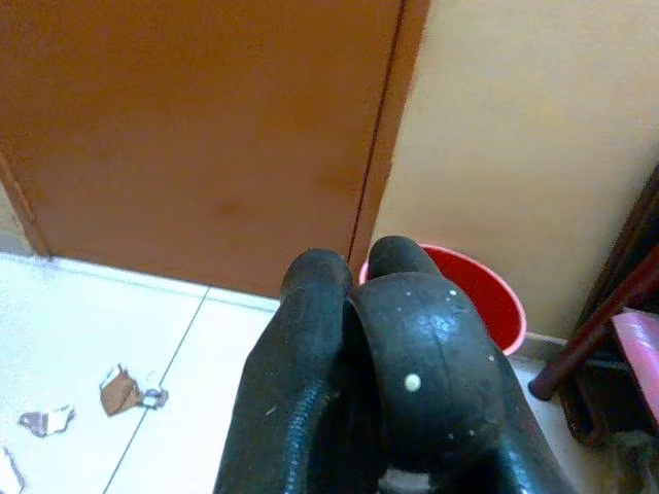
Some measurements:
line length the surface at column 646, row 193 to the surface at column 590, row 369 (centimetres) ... 37.6
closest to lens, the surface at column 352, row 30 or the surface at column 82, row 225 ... surface at column 352, row 30
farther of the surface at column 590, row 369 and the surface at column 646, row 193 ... surface at column 590, row 369
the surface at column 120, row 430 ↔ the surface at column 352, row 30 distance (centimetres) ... 80.6
